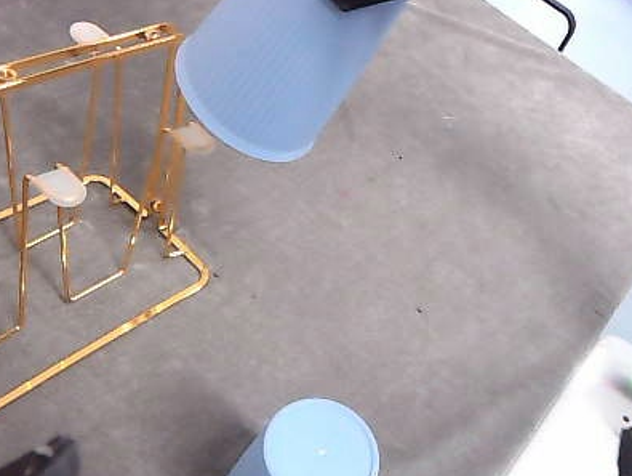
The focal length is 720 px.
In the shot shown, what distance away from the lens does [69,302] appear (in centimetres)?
50.6

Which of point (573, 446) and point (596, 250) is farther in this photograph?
point (596, 250)

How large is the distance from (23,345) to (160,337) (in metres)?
0.086

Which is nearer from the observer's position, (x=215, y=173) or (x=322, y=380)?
(x=322, y=380)

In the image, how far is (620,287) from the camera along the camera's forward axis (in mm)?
685

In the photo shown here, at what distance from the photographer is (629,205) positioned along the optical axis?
0.785 m

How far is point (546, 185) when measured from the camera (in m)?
0.766

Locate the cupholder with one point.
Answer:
(20,223)

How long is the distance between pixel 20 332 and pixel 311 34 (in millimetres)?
310

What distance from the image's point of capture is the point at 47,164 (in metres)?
0.588

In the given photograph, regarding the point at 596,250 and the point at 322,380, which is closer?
the point at 322,380

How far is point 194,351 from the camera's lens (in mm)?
506

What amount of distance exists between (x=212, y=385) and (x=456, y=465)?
18.0 centimetres

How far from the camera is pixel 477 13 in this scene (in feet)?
3.242

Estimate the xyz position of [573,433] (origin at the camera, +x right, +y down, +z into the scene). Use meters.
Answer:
(0.199, 0.151, 0.548)

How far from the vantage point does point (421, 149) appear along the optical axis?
29.33 inches

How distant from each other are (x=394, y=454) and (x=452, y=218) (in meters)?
0.266

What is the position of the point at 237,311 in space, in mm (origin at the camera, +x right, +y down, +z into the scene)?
(-58, 55, 540)
